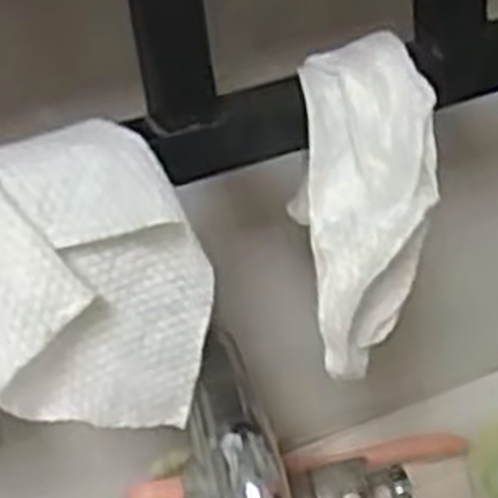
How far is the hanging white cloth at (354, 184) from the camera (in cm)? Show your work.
Endpoints: (363, 38), (363, 376)
Physical size ~ 11.3 cm
Size in pixels = 376 - 38 = 338 px
Focal length ~ 1100 px
Depth = focal length * physical size / size in pixels = 1100 * 11.3 / 338 = 36.8 cm
